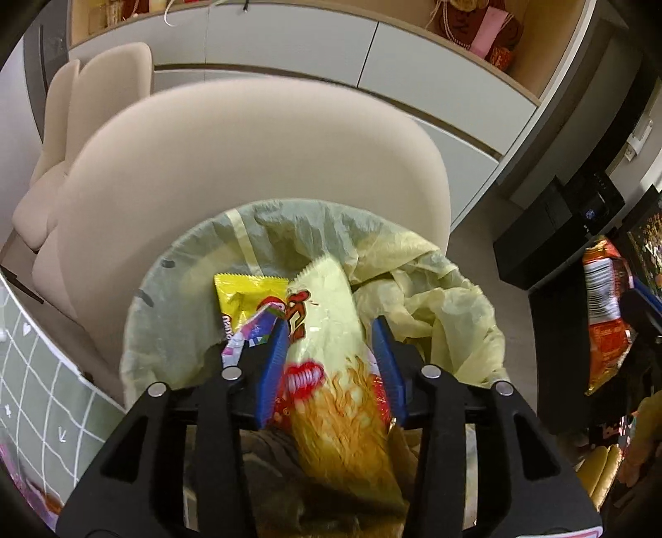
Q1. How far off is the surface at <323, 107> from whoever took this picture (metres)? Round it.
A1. 0.16 metres.

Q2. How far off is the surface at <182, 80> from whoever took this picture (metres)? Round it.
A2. 0.50 metres.

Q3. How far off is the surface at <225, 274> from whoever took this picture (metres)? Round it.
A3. 0.18 metres.

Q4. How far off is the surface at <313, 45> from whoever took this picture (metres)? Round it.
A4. 0.41 metres.

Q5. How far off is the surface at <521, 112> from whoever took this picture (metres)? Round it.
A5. 0.40 metres.

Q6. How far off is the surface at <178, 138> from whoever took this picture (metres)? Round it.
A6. 0.13 metres.

